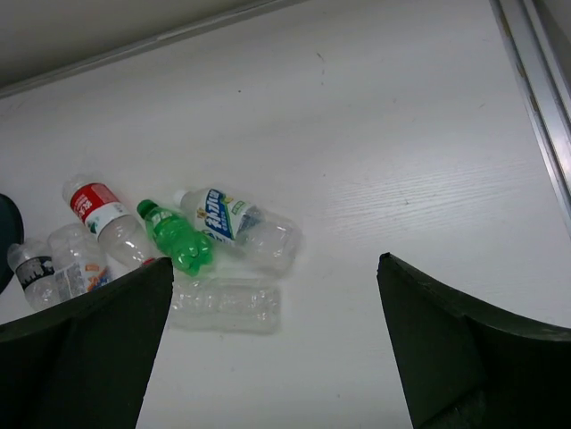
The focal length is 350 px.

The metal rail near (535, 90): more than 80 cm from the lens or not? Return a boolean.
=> False
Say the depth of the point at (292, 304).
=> 49.2 cm.
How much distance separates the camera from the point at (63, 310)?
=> 9.0 cm.
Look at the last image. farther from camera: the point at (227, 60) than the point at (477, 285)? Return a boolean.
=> True
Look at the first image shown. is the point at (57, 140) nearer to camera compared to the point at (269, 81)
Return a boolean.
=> False
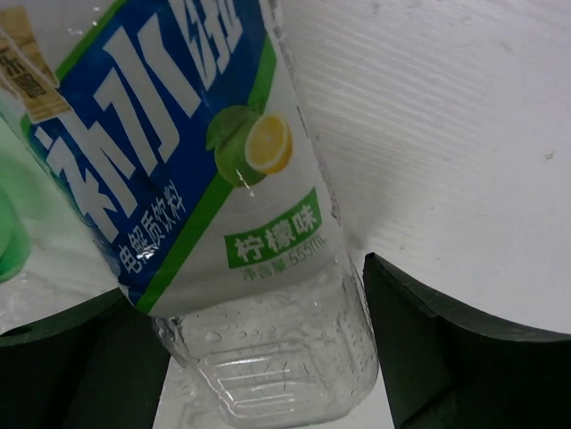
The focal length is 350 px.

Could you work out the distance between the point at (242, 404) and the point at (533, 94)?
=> 14.7 cm.
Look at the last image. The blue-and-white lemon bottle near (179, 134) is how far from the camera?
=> 6.7 cm.
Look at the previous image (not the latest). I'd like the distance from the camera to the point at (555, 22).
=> 50.7 cm.
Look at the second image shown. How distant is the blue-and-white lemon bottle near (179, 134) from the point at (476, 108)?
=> 10.5 cm.
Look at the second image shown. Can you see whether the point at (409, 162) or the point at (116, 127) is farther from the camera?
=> The point at (409, 162).
